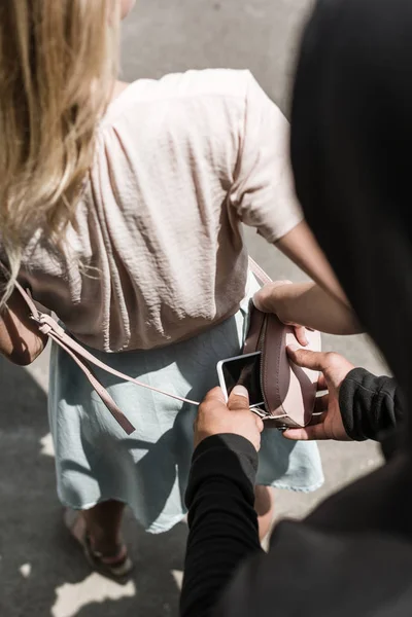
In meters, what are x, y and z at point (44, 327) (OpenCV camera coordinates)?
(-0.24, 0.03, 1.13)

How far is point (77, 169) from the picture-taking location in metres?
0.87

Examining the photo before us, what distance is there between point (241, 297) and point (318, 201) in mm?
627

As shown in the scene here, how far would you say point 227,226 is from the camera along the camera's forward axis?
1.00 metres

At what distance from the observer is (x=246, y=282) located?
1.19 meters

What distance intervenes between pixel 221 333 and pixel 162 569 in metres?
0.98

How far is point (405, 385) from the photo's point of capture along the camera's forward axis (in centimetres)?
55

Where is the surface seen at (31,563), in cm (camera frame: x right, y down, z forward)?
(-46, 67, 198)

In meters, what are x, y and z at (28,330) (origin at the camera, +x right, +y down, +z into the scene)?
(-0.28, 0.04, 1.20)

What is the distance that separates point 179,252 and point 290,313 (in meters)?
0.25

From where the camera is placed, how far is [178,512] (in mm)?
1490

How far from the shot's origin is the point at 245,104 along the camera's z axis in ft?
2.84

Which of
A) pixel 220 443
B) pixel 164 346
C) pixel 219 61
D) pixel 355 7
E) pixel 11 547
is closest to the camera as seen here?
pixel 355 7

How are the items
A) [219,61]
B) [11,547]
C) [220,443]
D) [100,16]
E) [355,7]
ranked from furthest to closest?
[219,61], [11,547], [220,443], [100,16], [355,7]

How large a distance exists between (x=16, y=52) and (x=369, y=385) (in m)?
0.70

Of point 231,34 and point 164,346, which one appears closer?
point 164,346

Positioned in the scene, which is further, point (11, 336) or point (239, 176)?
point (11, 336)

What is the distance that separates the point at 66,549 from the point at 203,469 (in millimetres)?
1201

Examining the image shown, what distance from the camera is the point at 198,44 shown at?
3250 mm

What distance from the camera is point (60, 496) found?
1.50 m

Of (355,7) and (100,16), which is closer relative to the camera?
(355,7)

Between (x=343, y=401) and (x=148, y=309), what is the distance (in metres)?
0.35

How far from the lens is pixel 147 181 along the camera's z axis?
90cm
